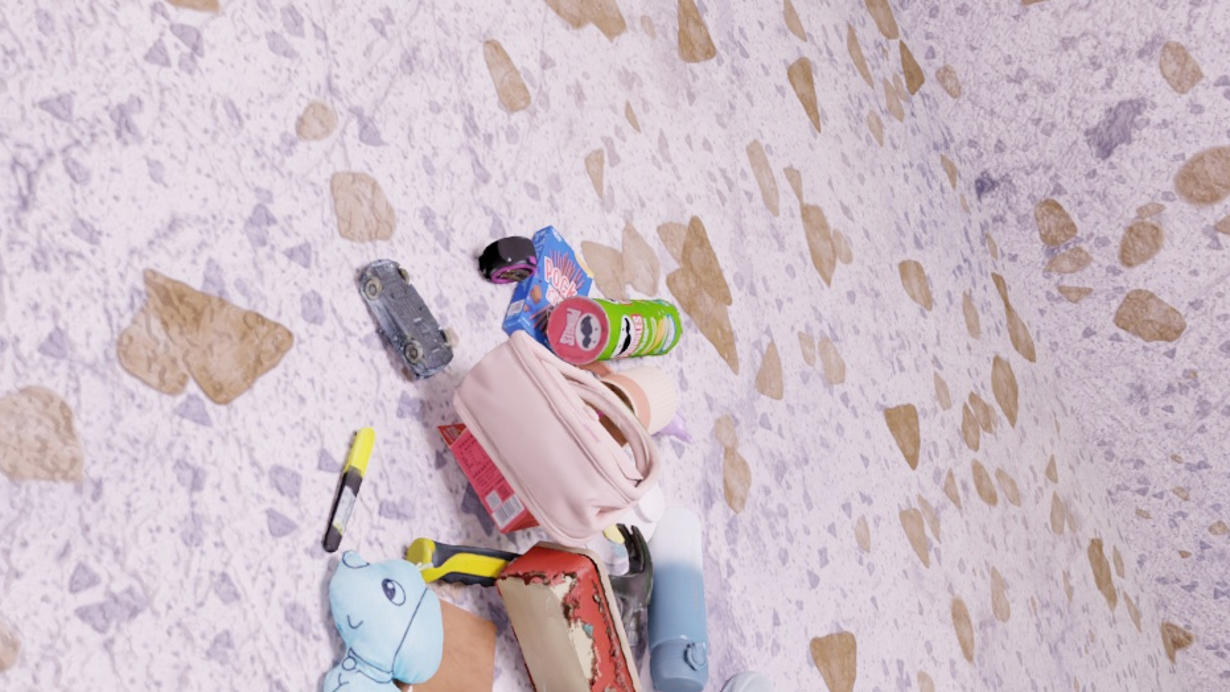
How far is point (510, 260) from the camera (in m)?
1.250
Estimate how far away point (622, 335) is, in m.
1.313
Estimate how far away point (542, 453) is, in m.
1.121
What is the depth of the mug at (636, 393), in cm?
134.9
